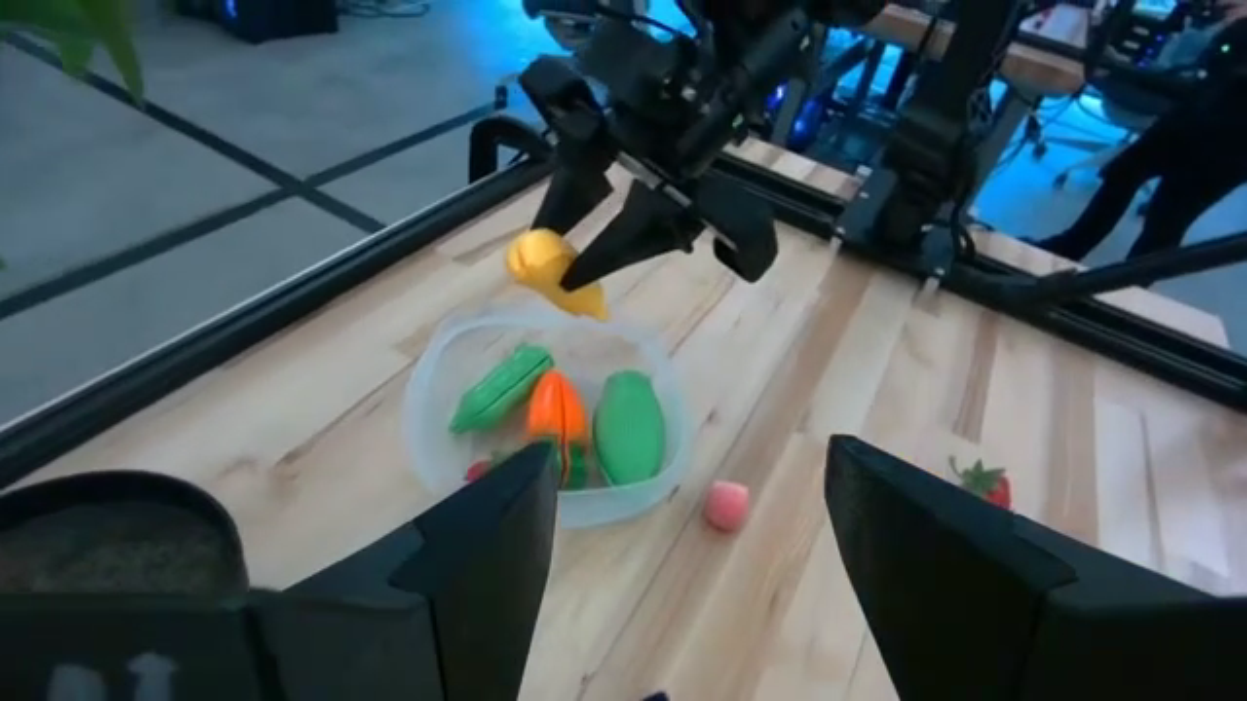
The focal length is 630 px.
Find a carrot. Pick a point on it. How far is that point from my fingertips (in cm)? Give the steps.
Where the fingertips would meet: at (688, 467), depth ~ 11.0 cm
Carrot: at (556, 413), depth ~ 39.3 cm
Forward = object depth - fingertip depth = 39.3 - 11.0 = 28.3 cm
Right of the fingertips ~ -5.6 cm
Down from the fingertips ~ 1.6 cm
Total distance = sqrt(forward**2 + right**2 + down**2) = sqrt(28.3**2 + (-5.6)**2 + 1.6**2) = 28.9 cm
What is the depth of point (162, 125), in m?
2.38
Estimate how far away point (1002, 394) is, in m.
0.55
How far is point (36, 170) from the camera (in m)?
2.05
